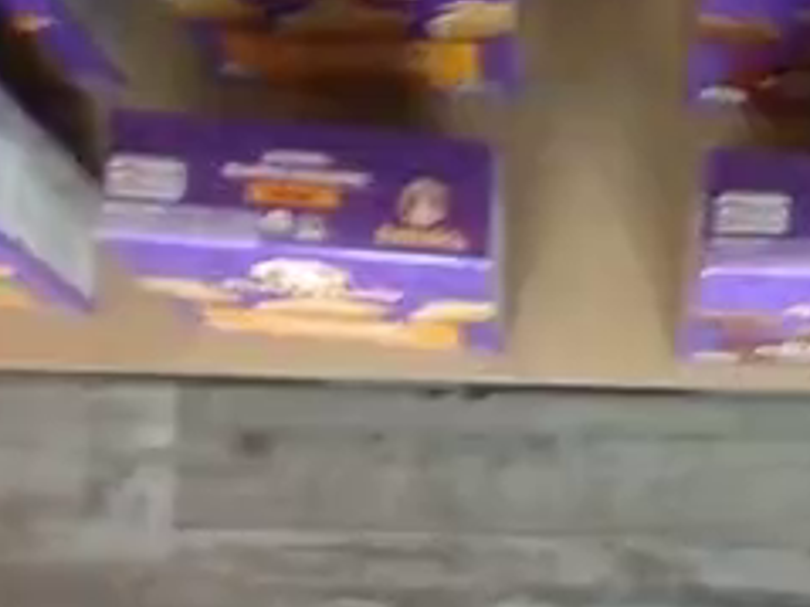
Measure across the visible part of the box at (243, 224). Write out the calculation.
Actual size: about 13.9 cm
Endpoints: (106, 212), (497, 248)
Apparent size = sqrt((497 - 106)^2 + (248 - 212)^2) = 393 px
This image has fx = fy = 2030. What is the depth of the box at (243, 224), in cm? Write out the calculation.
Distance from the camera = focal length * actual size / apparent size = 2030 * 13.9 / 393 = 71.8 cm
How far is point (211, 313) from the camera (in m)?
0.856
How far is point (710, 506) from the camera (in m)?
1.015
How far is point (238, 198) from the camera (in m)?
0.732
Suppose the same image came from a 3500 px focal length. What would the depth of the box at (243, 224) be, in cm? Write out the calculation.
Distance from the camera = focal length * actual size / apparent size = 3500 * 13.9 / 393 = 123.8 cm
